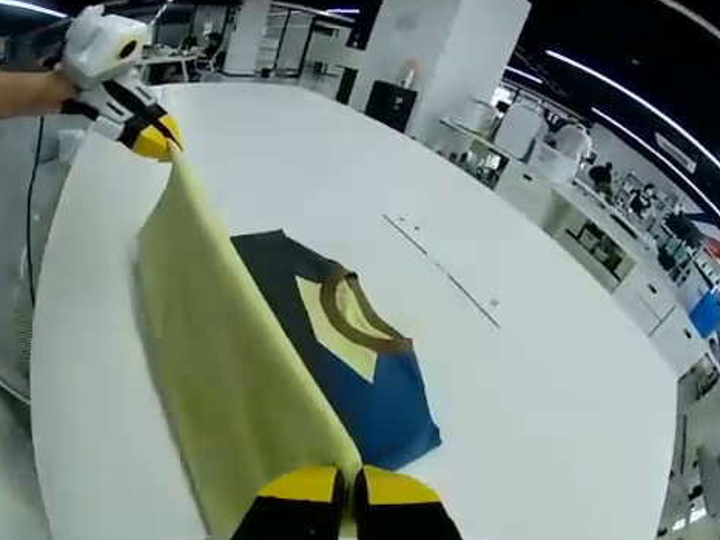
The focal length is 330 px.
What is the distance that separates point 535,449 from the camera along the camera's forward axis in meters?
0.288

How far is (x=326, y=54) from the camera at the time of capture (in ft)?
17.247

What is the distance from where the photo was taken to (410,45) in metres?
2.434

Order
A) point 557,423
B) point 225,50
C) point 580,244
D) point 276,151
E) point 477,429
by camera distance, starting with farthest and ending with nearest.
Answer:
point 225,50 → point 580,244 → point 276,151 → point 557,423 → point 477,429

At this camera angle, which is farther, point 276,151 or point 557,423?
point 276,151

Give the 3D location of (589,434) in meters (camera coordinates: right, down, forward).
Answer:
(0.326, 0.212, 0.326)

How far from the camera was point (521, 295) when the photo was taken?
0.538 metres

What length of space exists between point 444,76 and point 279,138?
92.13 inches

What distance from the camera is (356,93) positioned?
303.3 centimetres

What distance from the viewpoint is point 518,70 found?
16.872 ft

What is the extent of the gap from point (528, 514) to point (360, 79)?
3.531 meters

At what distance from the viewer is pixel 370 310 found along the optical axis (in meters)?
0.379

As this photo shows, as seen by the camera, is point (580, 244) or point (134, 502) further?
point (580, 244)

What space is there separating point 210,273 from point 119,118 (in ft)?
0.708

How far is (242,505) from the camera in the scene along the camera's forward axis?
135mm

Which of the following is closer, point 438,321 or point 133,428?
point 133,428

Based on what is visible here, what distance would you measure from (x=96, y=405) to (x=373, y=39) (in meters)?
3.548

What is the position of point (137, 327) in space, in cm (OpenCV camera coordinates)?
(-21.9, 5.0, 26.4)

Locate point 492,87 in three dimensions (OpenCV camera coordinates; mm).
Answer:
(1361, -1926, 2783)

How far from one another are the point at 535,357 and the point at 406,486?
1.364 feet

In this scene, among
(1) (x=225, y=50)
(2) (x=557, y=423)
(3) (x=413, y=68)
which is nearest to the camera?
(2) (x=557, y=423)

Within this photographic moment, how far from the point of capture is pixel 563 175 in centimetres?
203.5

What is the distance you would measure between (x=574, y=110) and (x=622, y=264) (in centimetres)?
344.3
